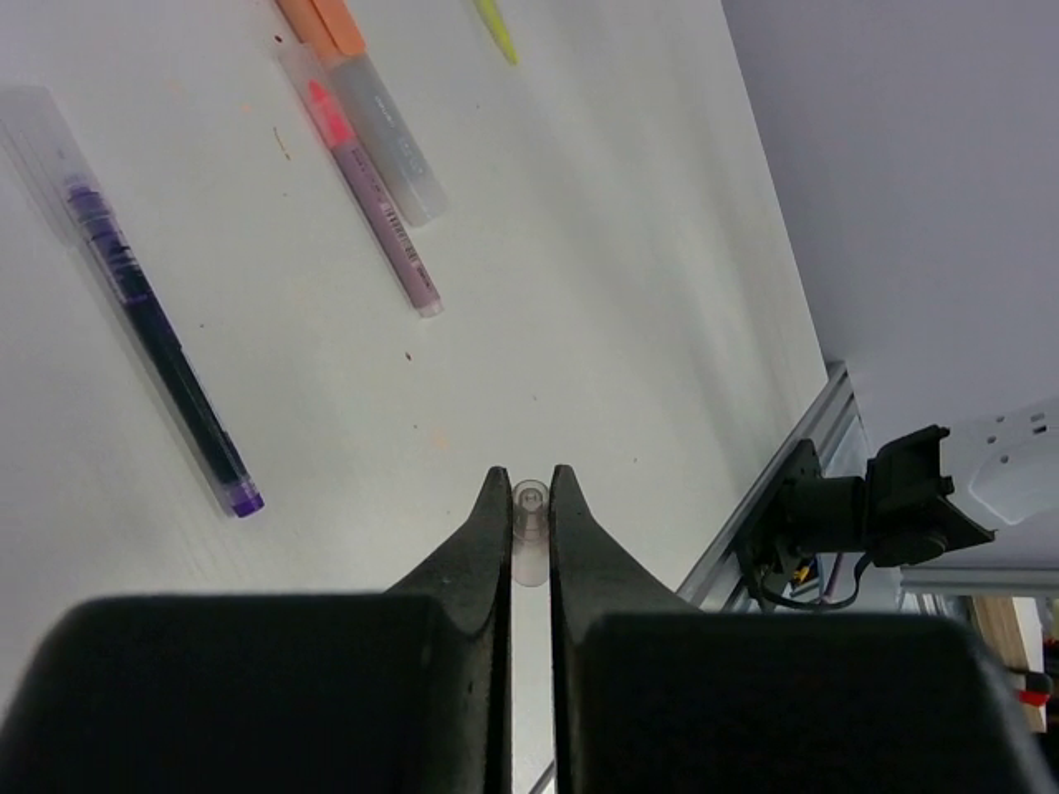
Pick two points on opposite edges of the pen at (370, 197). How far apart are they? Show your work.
Physical size ~ 12.1 cm
Edge pixels: (292, 46), (432, 315)
Size in pixels = sqrt((432 - 292)**2 + (315 - 46)**2) = 303 px
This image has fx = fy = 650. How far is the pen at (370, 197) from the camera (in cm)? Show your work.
Distance = focal length * physical size / size in pixels = 650 * 12.1 / 303 = 26.0 cm
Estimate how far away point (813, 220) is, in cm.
74.4
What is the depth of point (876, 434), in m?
0.79
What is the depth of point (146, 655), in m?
0.03
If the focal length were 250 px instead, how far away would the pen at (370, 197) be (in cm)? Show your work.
Distance = focal length * physical size / size in pixels = 250 * 12.1 / 303 = 10.0 cm
